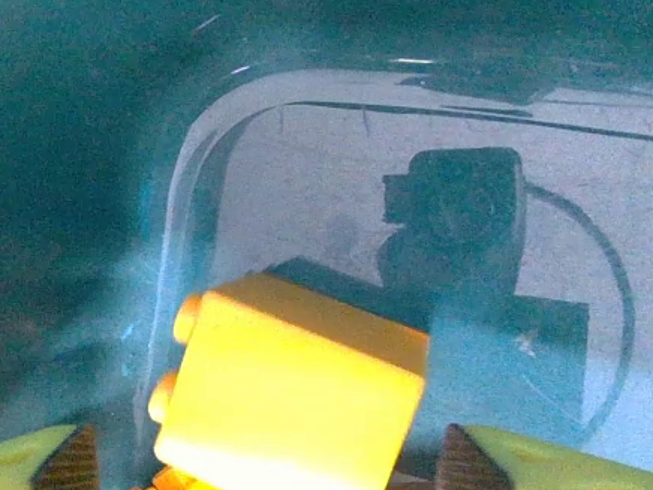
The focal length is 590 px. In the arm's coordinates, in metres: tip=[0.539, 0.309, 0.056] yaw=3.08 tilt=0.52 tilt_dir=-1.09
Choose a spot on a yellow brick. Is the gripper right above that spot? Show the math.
Yellow brick: pixel (288, 411)
Going straight down, the gripper lands at: (273, 448)
Offset right in the image ≈ 0.003 m
Offset up in the image ≈ 0.006 m
Image right, in the arm's axes = (cos(yaw), sin(yaw)) = (cos(3.08), sin(3.08)) = (-0.998, 0.062)
Image up, in the arm's axes = (-sin(yaw), cos(yaw)) = (-0.062, -0.998)
Move = offset right × image right + offset up × image up = 0.003 × (-0.998, 0.062) + 0.006 × (-0.062, -0.998) = (-0.003, -0.006) m
Goal = tip + move = (0.539, 0.309) + (-0.003, -0.006) = (0.536, 0.303) m
Distance to move = √((-0.003)² + (-0.006)²) = 0.007 m
Lined up (within 0.02 m)? 0.007 < 0.02, so yes
